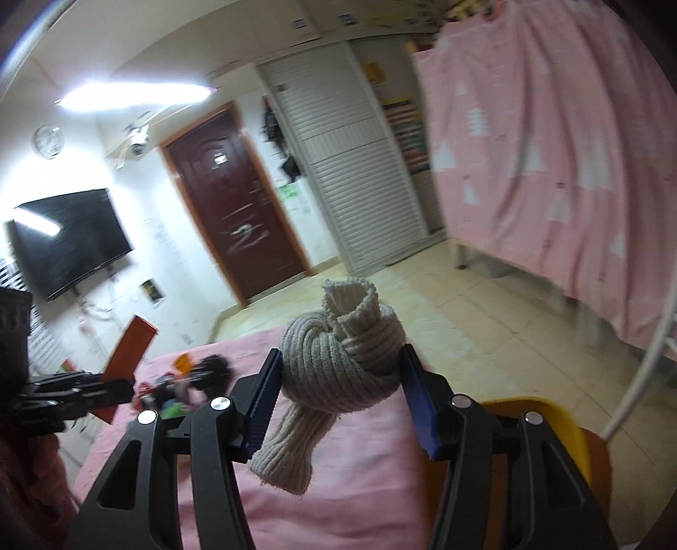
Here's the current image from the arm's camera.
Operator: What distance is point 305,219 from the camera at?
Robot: 2.525 m
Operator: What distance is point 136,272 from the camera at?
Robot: 1.508 m
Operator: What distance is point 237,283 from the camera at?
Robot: 2.649 m
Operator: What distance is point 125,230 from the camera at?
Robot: 1.474 m
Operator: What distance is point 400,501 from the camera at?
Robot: 0.126 m
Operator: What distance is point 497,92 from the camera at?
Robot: 0.752 m
